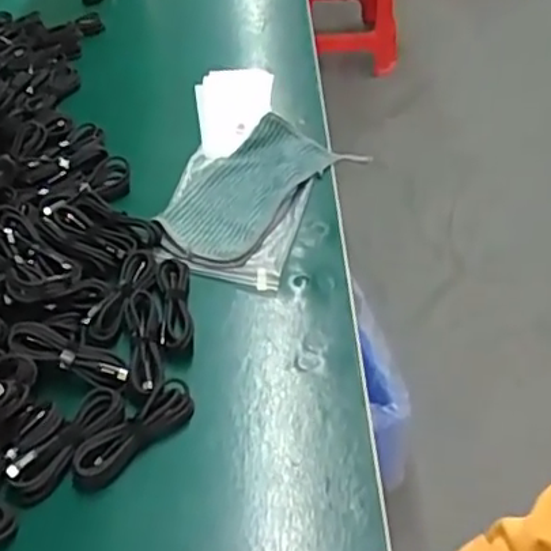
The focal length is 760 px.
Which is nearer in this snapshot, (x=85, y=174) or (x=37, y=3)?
(x=85, y=174)

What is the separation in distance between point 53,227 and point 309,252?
0.27 metres

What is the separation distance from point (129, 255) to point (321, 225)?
205 millimetres

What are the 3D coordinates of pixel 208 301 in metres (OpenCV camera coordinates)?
(-0.066, 0.024, 0.748)

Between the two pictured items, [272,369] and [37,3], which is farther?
[37,3]

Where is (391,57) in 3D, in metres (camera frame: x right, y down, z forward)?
(0.365, -0.695, 2.424)

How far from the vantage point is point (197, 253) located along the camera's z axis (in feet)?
2.58

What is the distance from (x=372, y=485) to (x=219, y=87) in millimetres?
571

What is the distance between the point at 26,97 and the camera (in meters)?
0.95

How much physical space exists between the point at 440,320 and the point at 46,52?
101.1cm

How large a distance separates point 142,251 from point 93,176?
15.3cm

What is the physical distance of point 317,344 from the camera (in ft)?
2.33

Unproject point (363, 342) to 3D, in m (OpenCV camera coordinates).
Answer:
(0.147, 0.110, 1.342)

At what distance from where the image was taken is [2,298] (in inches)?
26.95

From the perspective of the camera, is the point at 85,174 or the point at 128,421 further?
the point at 85,174

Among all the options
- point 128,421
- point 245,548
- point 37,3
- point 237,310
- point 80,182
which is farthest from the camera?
point 37,3

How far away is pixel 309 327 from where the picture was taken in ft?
2.37

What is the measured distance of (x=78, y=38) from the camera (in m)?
1.05

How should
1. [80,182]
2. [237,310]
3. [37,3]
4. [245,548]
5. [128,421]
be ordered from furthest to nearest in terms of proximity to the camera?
[37,3] → [80,182] → [237,310] → [128,421] → [245,548]

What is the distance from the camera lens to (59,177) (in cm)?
85.4

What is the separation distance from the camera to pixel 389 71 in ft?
7.89

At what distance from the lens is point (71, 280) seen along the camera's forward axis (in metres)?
0.72

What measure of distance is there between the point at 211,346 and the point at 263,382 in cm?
6.1
